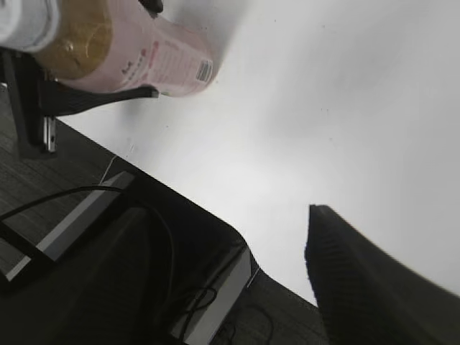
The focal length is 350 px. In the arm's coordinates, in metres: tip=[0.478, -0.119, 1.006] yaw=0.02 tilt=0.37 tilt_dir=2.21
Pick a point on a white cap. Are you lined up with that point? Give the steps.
White cap: pixel (29, 21)
Spot straight below the gripper: (275, 156)
Error right in the image: about -0.093 m
Error up in the image: about 0.081 m
Image right, in the arm's axes = (cos(yaw), sin(yaw)) = (cos(0.02), sin(0.02)) = (1.000, 0.020)
Image up, in the arm's axes = (-sin(yaw), cos(yaw)) = (-0.020, 1.000)
Move = error right * image right + error up * image up = -0.093 * (1.000, 0.020) + 0.081 * (-0.020, 1.000) = (-0.095, 0.079) m
New position = tip + move = (0.478, -0.119) + (-0.095, 0.079) = (0.383, -0.040) m
Length of the move = sqrt((-0.095)^2 + 0.079^2) = 0.124 m
Lined up (within 0.02 m)? 0.124 >= 0.02, so no
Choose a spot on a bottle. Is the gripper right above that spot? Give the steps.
Bottle: pixel (99, 46)
Spot straight below the gripper: (275, 156)
Error right in the image: about -0.080 m
Error up in the image: about 0.076 m
Image right, in the arm's axes = (cos(yaw), sin(yaw)) = (cos(0.02), sin(0.02)) = (1.000, 0.020)
Image up, in the arm's axes = (-sin(yaw), cos(yaw)) = (-0.020, 1.000)
Move = error right * image right + error up * image up = -0.080 * (1.000, 0.020) + 0.076 * (-0.020, 1.000) = (-0.082, 0.074) m
New position = tip + move = (0.478, -0.119) + (-0.082, 0.074) = (0.396, -0.045) m
Length of the move = sqrt((-0.082)^2 + 0.074^2) = 0.110 m
Lined up (within 0.02 m)? 0.110 >= 0.02, so no
